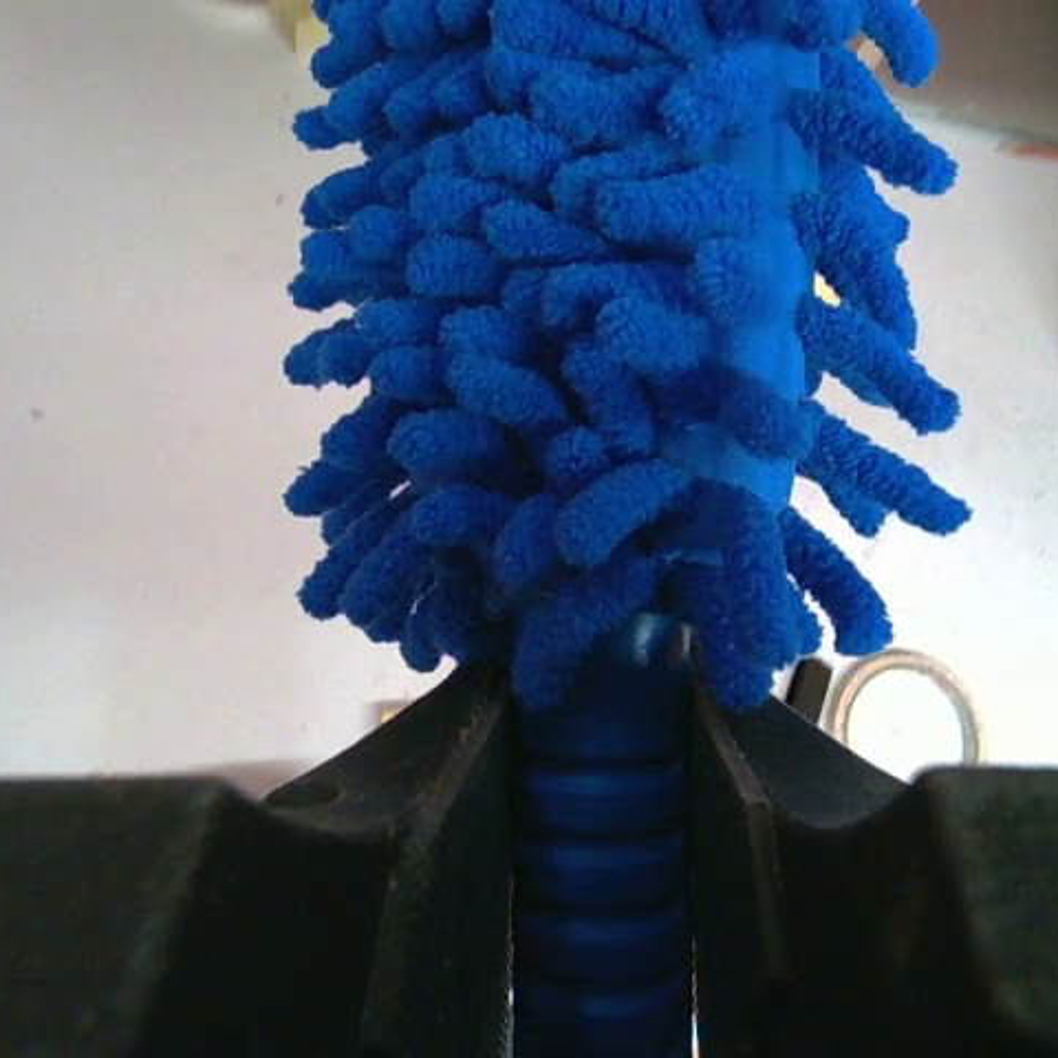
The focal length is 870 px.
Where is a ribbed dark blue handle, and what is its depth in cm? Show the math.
Pixel: (602, 953)
Opposite edges: (516, 836), (684, 836)
Size in pixels = 684 - 516 = 168 px
True size ~ 2.1 cm
Distance from the camera = focal length * true size / size in pixels = 870 * 2.1 / 168 = 10.9 cm
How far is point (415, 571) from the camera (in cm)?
11.5
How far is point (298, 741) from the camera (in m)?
0.42
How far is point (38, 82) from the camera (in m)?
0.48
